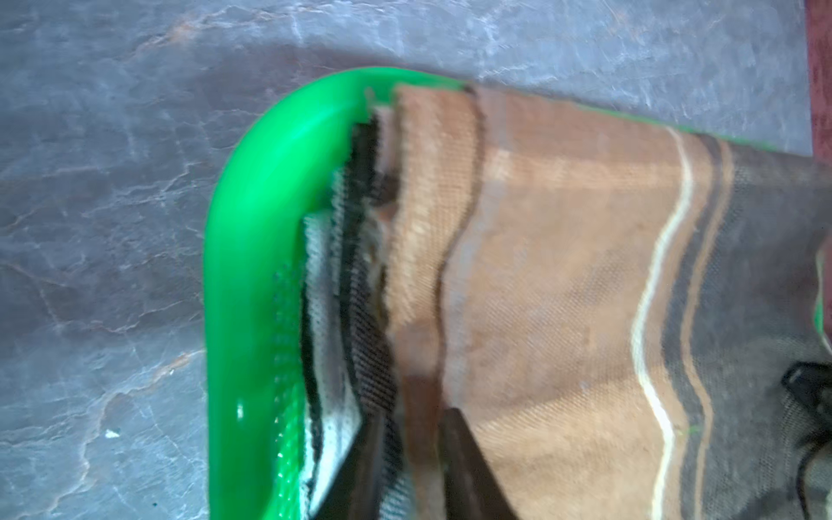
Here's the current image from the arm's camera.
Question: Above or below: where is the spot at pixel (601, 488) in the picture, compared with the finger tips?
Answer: In the picture, the spot at pixel (601, 488) is below the finger tips.

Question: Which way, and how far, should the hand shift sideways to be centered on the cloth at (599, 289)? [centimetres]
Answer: 8.2cm to the right, roughly.

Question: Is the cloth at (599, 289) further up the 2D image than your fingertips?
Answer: Yes.

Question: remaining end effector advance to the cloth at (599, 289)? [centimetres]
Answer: About 4.6cm.

